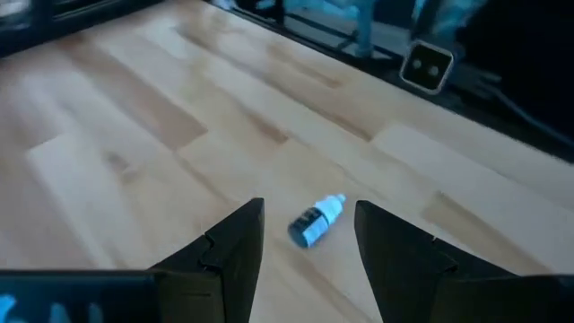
Question: I'm trying to aim at the lone fallen small bottle — tell me the sideways and up/down shift.
Answer: 0.9 centimeters right and 5.7 centimeters down, then it's aligned.

Question: Project the fingertip-to-lone fallen small bottle vector onto the approach axis: how long is it?
Answer: 9.1 centimeters ahead.

